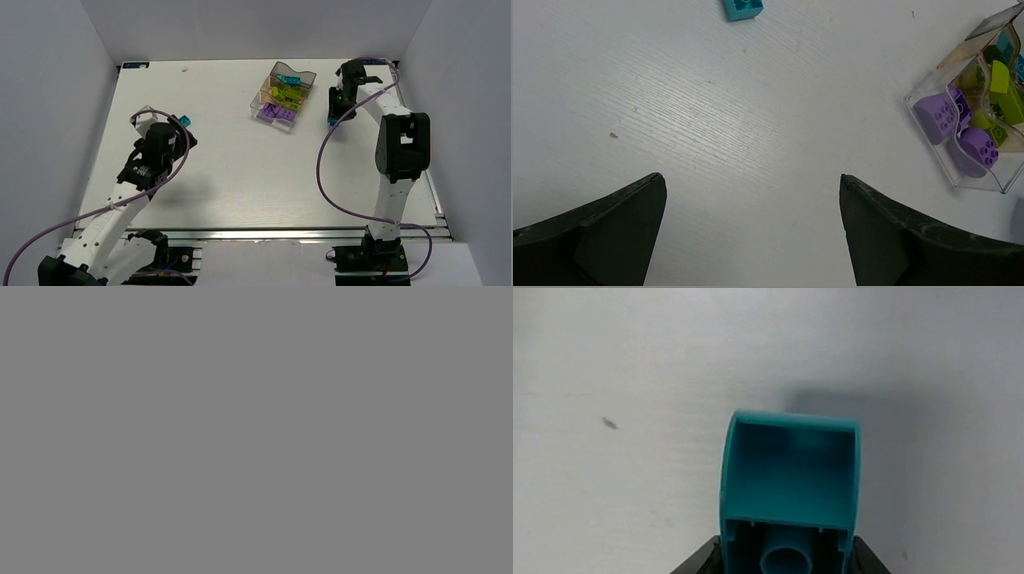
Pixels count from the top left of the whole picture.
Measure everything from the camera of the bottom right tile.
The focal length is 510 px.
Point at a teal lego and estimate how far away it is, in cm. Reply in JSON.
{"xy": [788, 512], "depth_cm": 12.4}
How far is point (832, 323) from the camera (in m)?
0.160
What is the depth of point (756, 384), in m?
0.172
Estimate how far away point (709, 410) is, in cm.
17.8
